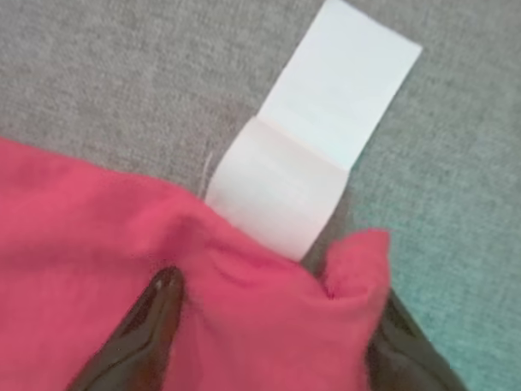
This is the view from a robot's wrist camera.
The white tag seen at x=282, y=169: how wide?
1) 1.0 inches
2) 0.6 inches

1

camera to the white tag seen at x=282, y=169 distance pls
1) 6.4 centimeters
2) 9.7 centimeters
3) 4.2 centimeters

2

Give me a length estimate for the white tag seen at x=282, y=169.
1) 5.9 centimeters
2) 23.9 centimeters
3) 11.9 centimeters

1

